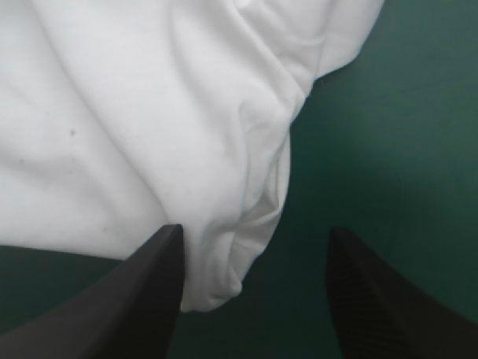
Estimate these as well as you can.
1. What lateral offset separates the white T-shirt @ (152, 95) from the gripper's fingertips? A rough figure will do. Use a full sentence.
The arm's lateral step to align the jaws with the white T-shirt is 0.03 metres to the left.
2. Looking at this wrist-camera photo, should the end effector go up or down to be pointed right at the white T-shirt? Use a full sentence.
Judging by the wrist camera, the tool tip reaches alignment with the white T-shirt by moving up.
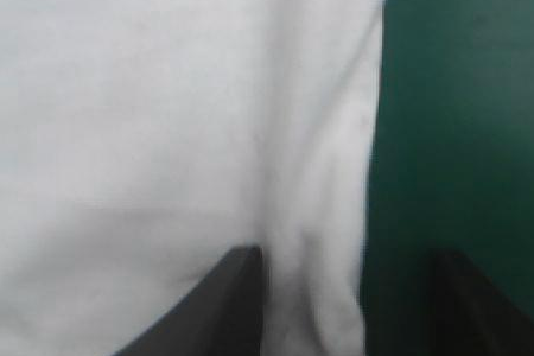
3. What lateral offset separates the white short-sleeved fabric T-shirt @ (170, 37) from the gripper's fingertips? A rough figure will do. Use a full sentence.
The arm's lateral step to align the jaws with the white short-sleeved fabric T-shirt is 0.03 metres to the left.
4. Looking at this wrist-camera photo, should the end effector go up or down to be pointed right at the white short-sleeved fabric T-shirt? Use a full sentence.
Judging by the wrist camera, the tool tip reaches alignment with the white short-sleeved fabric T-shirt by moving up.
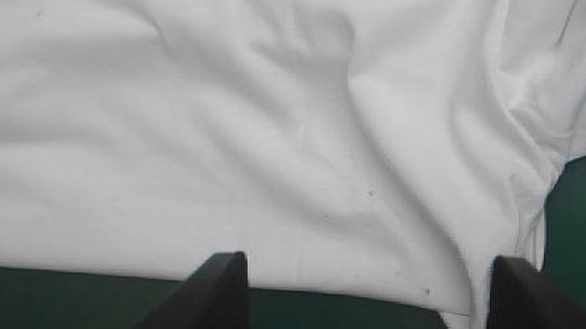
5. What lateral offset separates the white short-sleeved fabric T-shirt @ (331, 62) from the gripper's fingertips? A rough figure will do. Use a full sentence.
The arm's lateral step to align the jaws with the white short-sleeved fabric T-shirt is 0.02 metres to the left.
